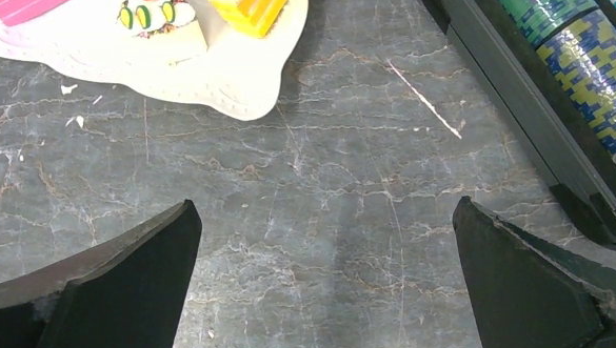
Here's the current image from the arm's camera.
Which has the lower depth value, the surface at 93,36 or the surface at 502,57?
surface at 502,57
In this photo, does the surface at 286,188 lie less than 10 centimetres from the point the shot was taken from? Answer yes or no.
no
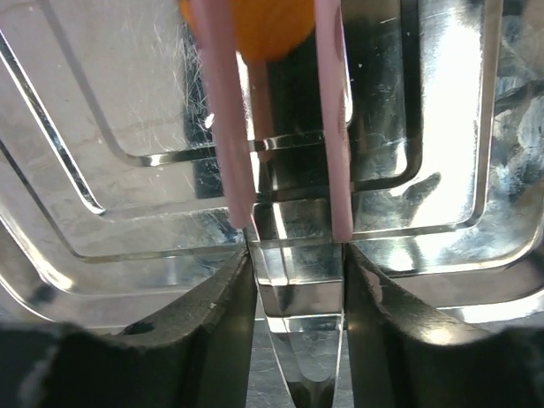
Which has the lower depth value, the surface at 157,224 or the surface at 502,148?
surface at 502,148
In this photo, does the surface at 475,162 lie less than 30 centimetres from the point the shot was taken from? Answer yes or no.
yes
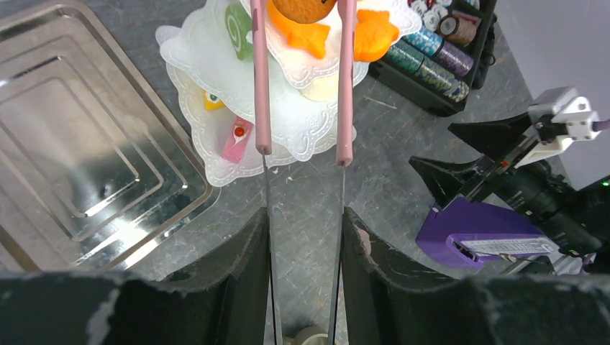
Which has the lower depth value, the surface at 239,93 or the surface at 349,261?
surface at 349,261
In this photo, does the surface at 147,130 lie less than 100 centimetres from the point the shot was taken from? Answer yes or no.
yes
